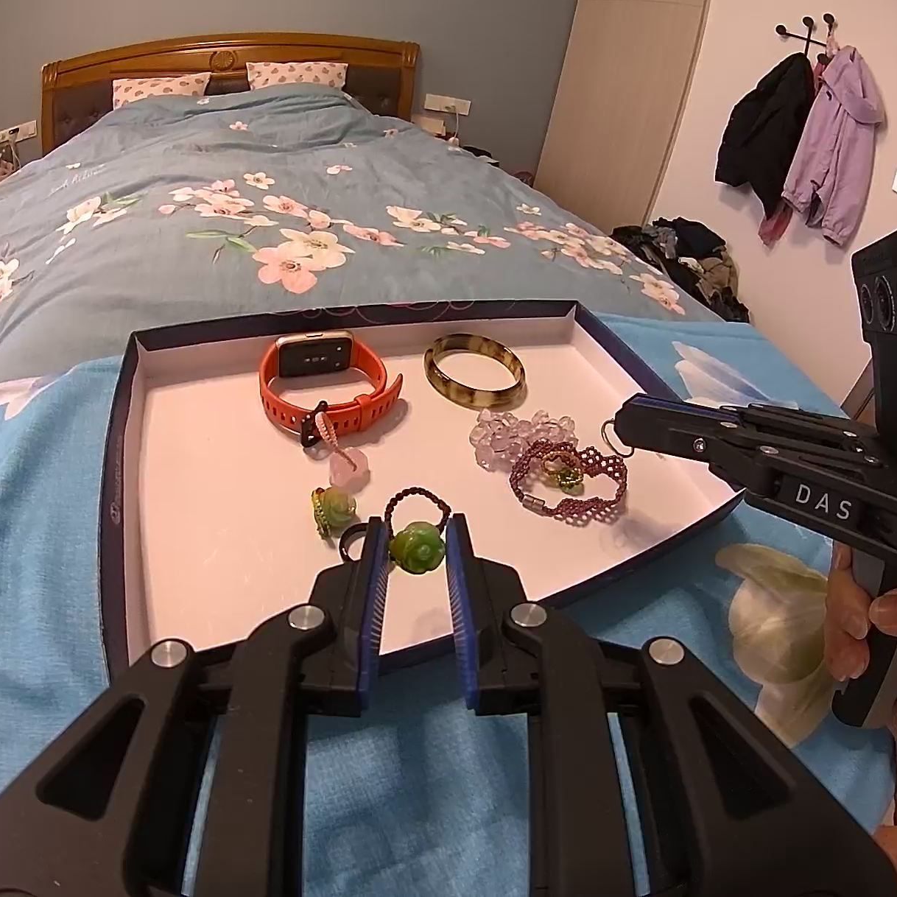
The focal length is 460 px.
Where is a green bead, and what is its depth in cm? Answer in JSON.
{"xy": [418, 549], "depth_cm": 12.0}
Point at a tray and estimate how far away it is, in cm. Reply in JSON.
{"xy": [210, 543], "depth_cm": 16.3}
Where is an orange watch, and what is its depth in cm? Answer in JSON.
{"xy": [312, 353], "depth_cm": 23.6}
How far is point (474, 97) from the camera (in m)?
1.960
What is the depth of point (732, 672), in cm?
14.5
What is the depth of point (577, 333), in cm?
31.8
